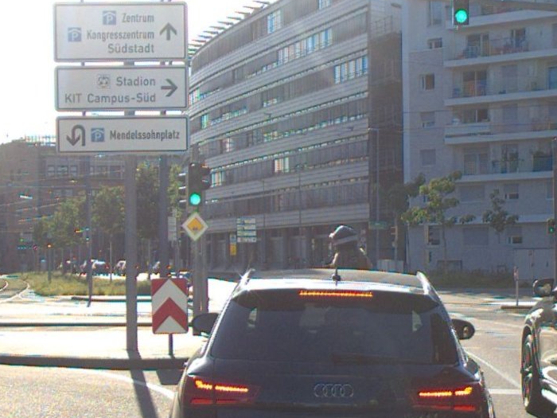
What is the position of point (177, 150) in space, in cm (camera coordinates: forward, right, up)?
(1943, -151, 83)

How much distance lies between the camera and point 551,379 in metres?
12.5

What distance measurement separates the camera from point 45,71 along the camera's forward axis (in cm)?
1955

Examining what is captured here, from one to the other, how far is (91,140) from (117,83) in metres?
0.90

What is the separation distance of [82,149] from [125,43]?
1.65m

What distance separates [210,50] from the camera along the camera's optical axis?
65.7 feet

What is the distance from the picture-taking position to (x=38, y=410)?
13200 mm

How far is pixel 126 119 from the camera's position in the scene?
19484 mm

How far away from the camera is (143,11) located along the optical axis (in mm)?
19547

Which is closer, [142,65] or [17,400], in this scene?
[17,400]

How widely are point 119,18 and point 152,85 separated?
1.07m

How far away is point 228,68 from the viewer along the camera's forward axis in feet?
64.1

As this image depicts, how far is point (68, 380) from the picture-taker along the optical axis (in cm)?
1630

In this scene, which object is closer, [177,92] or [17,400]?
[17,400]

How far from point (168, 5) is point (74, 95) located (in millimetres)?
1915

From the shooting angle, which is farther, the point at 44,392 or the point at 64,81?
the point at 64,81

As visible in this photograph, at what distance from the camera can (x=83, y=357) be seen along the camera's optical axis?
18.5 metres

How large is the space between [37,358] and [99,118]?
353cm

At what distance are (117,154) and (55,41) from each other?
188 cm

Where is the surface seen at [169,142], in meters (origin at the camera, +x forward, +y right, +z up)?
(19.43, -1.62, 0.95)

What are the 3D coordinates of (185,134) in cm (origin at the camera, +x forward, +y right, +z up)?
(1943, -139, 105)
